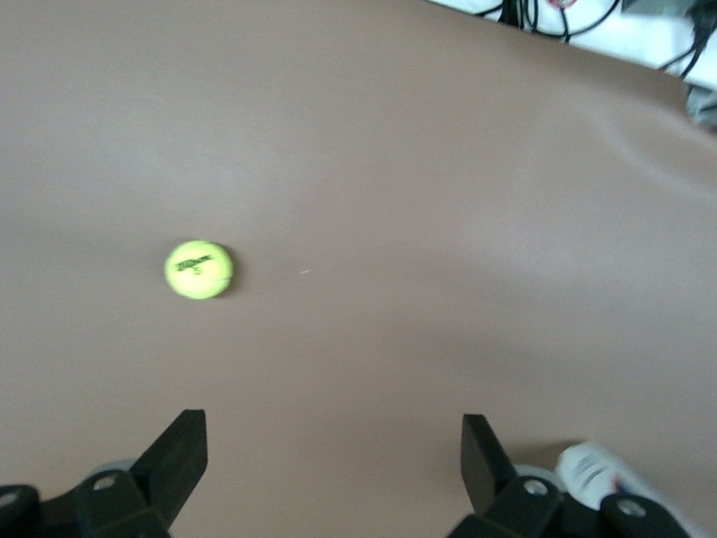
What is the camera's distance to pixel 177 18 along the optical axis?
0.51 meters

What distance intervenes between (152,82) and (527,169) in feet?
1.55

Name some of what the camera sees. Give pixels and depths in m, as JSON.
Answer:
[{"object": "tennis ball", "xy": [199, 269], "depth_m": 0.486}]

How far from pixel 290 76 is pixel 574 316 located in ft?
1.56

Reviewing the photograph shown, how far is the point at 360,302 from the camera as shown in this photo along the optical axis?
561mm

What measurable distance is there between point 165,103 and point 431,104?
323 mm

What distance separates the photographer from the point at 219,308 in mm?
553

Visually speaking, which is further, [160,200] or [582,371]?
[582,371]

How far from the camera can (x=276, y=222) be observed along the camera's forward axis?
543 mm

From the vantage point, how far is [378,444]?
0.59m

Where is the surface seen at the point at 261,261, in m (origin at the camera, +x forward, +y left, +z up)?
(0.548, 0.127, 0.015)

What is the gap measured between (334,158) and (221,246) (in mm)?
178

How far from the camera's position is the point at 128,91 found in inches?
20.28

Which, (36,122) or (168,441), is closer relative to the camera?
(168,441)

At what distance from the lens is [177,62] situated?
0.51 meters

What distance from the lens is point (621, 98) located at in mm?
545

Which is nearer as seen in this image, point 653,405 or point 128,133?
point 128,133

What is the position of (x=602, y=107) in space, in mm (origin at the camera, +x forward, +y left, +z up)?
(545, -304, 211)
